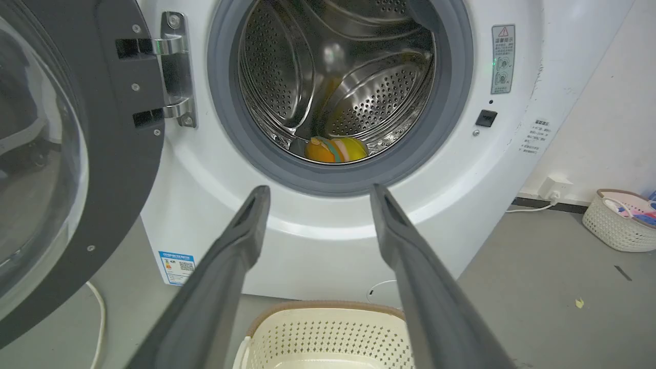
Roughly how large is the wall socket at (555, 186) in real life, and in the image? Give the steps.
Physical size ≈ 11.4 cm
Opposite edges: (547, 199), (563, 176)
Size in the image = √((563 − 547)² + (199 − 176)²) = 28 px
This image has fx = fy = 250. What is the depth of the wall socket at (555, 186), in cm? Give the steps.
Depth = focal length × physical size / size in the image = 250 × 11.4 / 28 = 101.8 cm
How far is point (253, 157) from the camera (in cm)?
38.4
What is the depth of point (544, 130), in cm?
32.6
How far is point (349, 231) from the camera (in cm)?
44.9
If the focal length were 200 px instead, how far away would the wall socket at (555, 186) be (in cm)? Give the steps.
Depth = focal length × physical size / size in the image = 200 × 11.4 / 28 = 81.4 cm
